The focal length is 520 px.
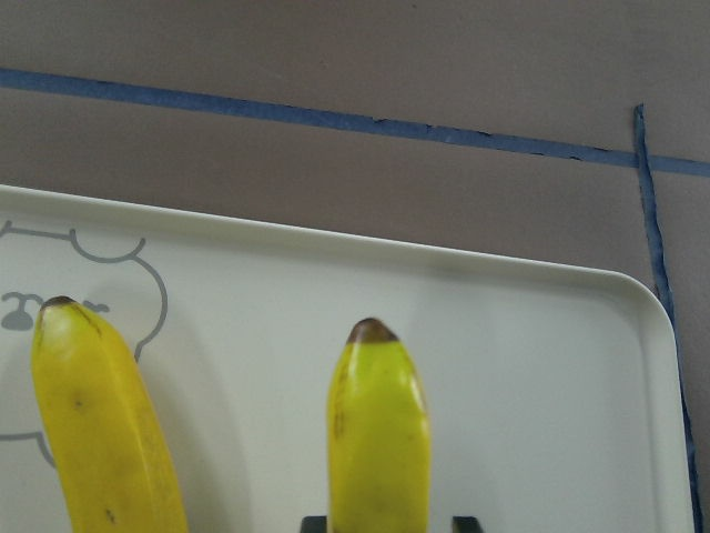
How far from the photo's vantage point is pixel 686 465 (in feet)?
0.83

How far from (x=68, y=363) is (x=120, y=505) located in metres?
0.05

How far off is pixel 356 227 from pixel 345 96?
74 mm

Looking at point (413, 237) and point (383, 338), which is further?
point (413, 237)

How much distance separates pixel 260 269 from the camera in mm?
240

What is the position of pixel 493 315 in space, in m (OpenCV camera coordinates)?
(0.069, 0.023, 0.259)

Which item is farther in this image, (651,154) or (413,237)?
(651,154)

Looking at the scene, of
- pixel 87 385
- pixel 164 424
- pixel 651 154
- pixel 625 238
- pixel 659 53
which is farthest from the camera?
pixel 659 53

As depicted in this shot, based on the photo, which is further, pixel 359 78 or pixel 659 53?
pixel 659 53

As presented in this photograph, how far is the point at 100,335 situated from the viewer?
0.19 m

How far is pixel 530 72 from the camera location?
0.31 metres

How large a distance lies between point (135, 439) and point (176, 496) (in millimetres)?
27

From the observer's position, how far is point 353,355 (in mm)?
153

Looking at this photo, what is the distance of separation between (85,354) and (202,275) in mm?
61

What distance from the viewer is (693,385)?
0.904 ft

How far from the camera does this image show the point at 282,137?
26.1 cm

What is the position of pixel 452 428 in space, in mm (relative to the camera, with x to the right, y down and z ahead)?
(45, 74, 240)

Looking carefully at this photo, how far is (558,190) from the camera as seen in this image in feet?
0.95

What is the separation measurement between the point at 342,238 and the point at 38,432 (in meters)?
0.15

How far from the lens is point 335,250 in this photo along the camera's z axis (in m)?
0.25

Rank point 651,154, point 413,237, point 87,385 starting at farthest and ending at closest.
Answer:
point 651,154 > point 413,237 > point 87,385

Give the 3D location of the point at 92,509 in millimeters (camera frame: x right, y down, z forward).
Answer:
(-89, 81, 174)

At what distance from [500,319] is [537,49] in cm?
17.1
